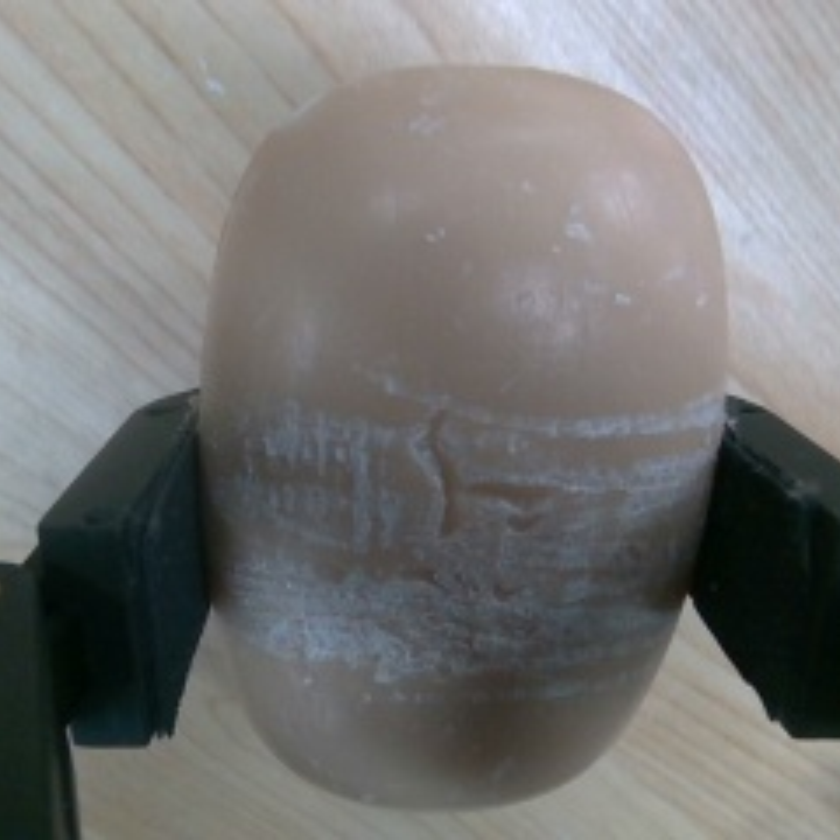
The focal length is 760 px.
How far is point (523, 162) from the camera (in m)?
0.065
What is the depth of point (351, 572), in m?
0.075
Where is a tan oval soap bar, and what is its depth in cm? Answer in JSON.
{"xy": [467, 351], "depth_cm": 6.7}
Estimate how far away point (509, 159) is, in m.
0.065
